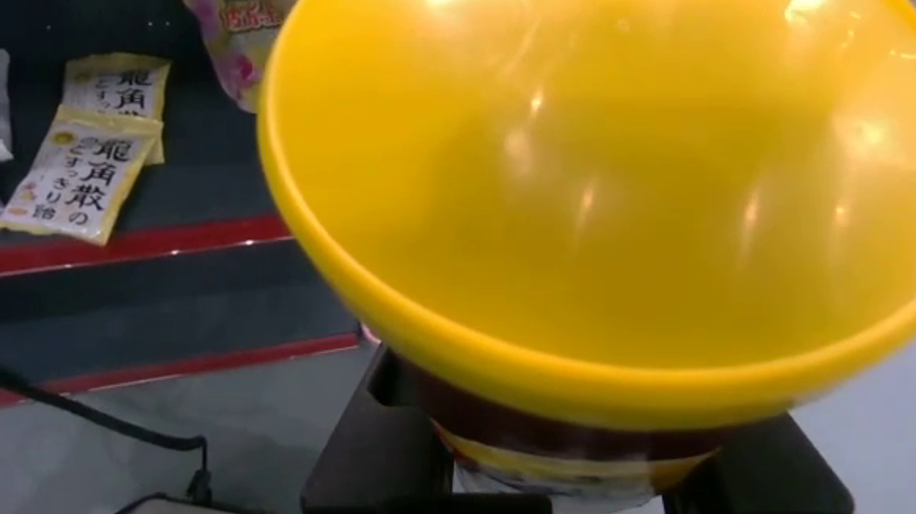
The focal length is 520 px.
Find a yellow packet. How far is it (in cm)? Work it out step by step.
Location: (71, 193)
Edges: (37, 153), (126, 197)
Size in the image = sqrt((126 - 37)**2 + (197 - 153)**2) = 99 px
Physical size ~ 13.2 cm
Distance from the camera = focal length * physical size / size in the image = 520 * 13.2 / 99 = 69.3 cm
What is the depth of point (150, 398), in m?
1.057
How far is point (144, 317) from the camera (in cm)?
101.8
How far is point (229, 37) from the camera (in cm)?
68.8
